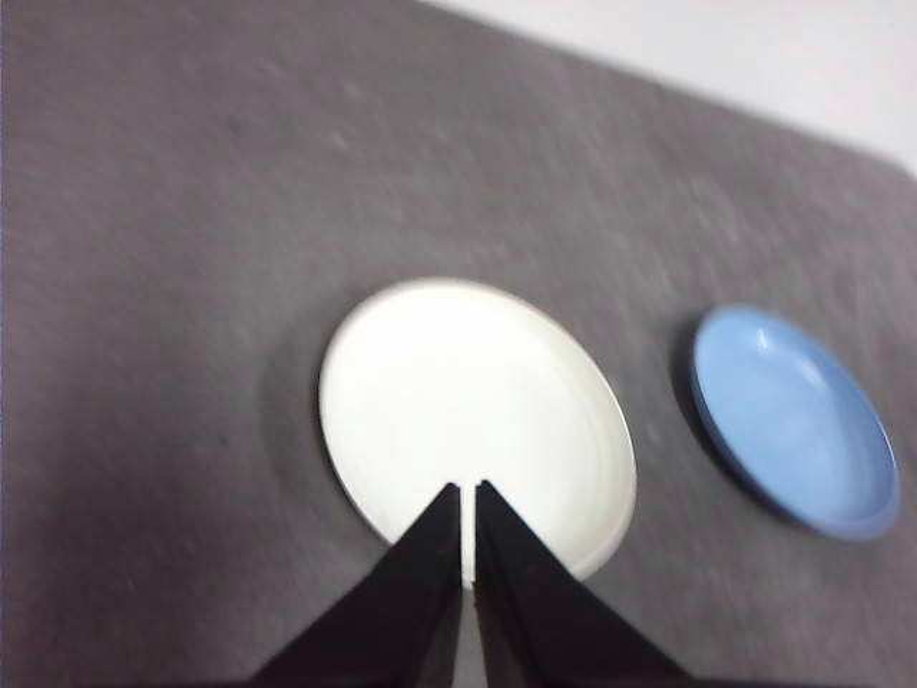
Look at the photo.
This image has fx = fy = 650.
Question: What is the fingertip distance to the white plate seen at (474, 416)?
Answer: 287 mm

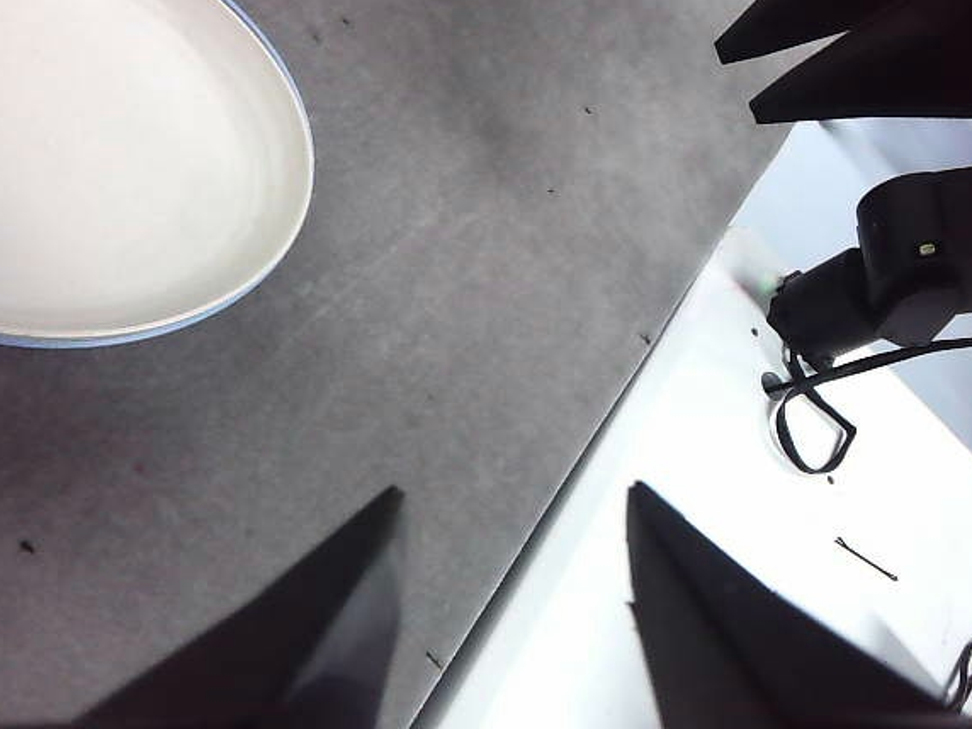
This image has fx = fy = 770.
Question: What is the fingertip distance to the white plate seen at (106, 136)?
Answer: 275 mm

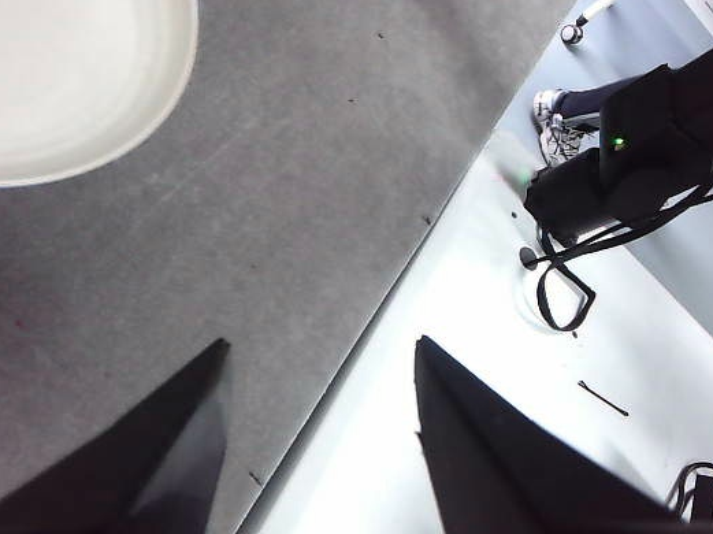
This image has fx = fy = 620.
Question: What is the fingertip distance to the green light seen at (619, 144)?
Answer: 425 mm

